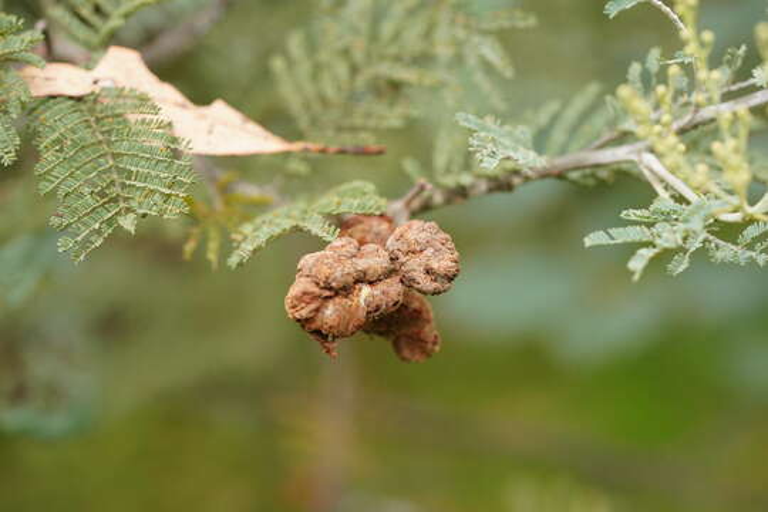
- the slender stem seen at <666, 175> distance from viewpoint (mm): 224
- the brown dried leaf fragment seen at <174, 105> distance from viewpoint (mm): 249
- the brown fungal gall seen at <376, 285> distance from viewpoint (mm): 208
